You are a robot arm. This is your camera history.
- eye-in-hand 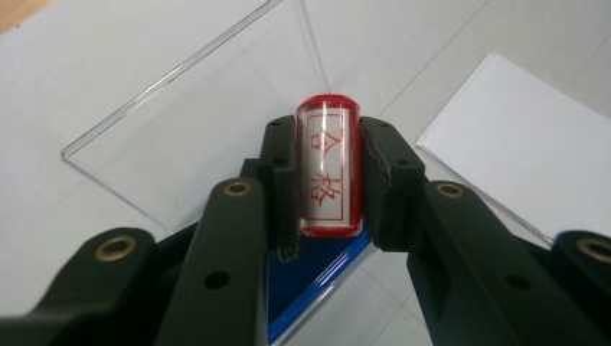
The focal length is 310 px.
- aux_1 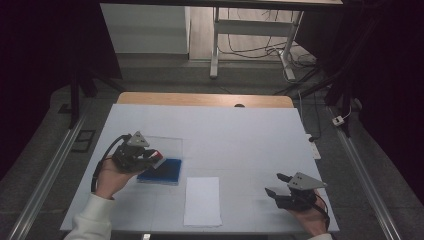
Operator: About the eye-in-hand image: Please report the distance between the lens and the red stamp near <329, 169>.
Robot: about 101 millimeters
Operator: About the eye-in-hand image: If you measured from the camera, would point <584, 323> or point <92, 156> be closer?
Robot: point <584, 323>
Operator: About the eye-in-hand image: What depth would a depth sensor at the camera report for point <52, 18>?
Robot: about 280 millimeters
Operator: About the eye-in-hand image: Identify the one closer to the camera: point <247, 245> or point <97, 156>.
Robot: point <247, 245>
